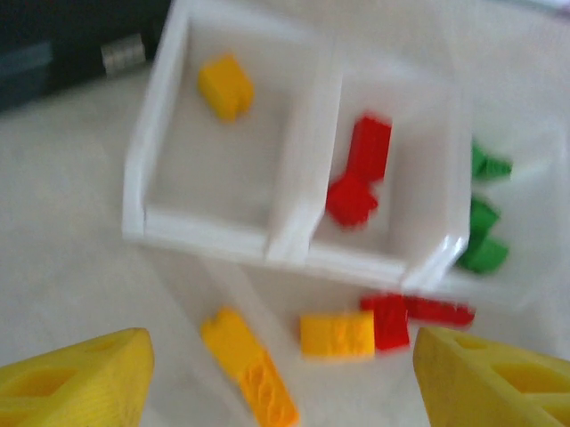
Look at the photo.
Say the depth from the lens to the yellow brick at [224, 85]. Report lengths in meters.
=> The camera is 0.286 meters from the yellow brick at [224, 85].
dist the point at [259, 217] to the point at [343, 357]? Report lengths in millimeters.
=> Roughly 132 millimeters.
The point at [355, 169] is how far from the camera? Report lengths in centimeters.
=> I'd say 32.0 centimeters.
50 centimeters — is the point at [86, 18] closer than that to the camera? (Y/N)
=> Y
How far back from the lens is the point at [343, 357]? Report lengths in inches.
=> Looks like 10.5 inches.
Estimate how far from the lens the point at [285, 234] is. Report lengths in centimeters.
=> 25.3 centimeters.
